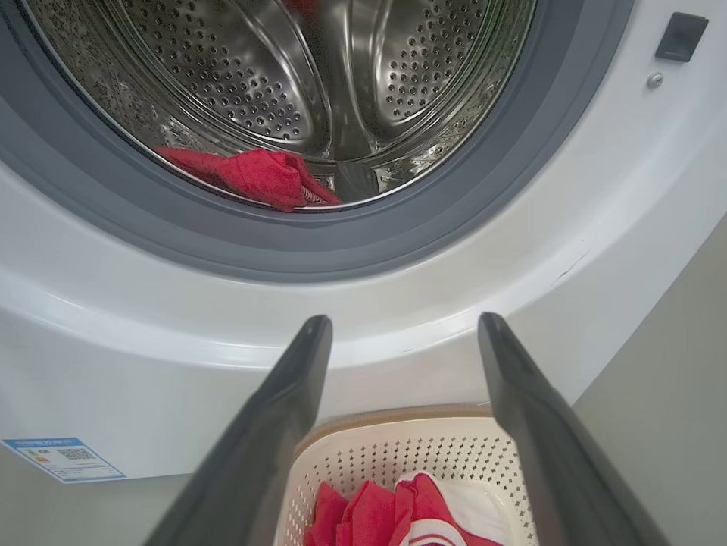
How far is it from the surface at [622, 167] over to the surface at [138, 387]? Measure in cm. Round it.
Approximately 40 centimetres
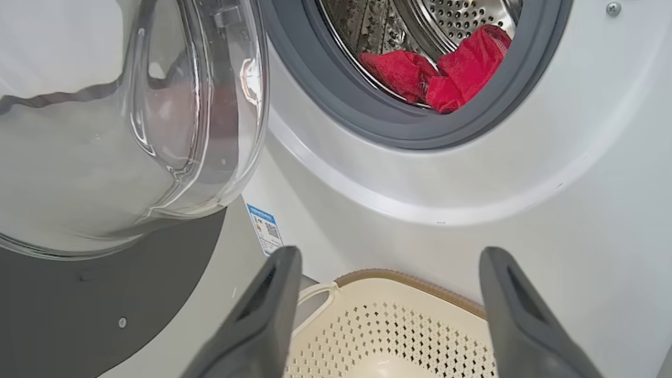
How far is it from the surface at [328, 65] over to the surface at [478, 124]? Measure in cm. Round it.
Approximately 22 centimetres
